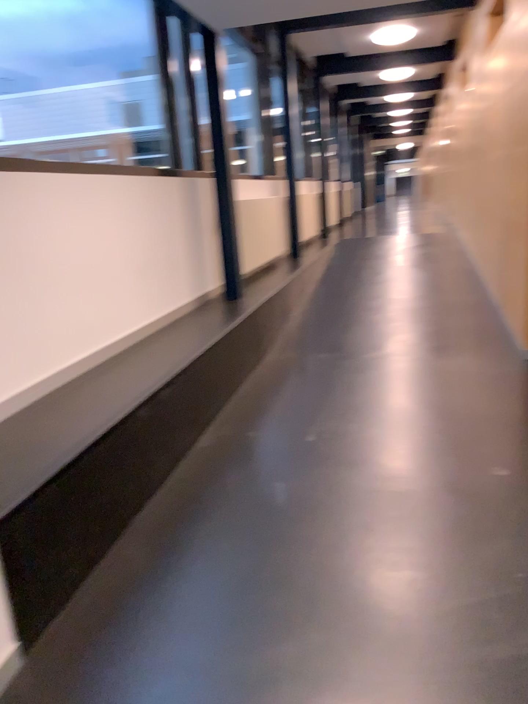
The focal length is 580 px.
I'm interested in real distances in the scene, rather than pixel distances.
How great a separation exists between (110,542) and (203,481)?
0.58m

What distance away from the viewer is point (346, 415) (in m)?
3.62

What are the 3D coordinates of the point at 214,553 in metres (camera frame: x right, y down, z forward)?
(-0.19, 0.82, 2.31)

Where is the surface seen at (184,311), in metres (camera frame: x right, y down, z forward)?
(-0.64, -0.27, 4.79)

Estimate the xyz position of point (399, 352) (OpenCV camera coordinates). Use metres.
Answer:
(1.10, 0.06, 4.75)

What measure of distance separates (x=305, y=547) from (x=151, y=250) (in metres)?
2.67

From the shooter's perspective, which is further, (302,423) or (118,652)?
(302,423)

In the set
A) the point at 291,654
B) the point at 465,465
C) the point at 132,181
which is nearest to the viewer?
the point at 291,654

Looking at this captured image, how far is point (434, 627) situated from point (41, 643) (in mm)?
1260

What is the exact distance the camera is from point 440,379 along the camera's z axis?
4.10 metres

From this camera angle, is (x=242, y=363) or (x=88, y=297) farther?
(x=242, y=363)

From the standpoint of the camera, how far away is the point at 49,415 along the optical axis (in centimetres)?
252

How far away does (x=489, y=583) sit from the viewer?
79.9 inches

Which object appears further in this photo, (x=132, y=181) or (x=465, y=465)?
(x=132, y=181)

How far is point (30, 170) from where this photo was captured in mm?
2850

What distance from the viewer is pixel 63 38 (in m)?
4.36

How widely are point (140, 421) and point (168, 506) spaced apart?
17.3 inches

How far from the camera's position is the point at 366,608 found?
1.95 metres

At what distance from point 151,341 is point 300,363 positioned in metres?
1.34

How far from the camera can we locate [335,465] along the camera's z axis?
2.99 meters

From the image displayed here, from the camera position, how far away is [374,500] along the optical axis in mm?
2615

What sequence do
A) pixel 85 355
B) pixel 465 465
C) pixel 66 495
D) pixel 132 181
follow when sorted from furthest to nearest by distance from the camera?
pixel 132 181
pixel 85 355
pixel 465 465
pixel 66 495

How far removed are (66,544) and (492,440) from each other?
221 centimetres
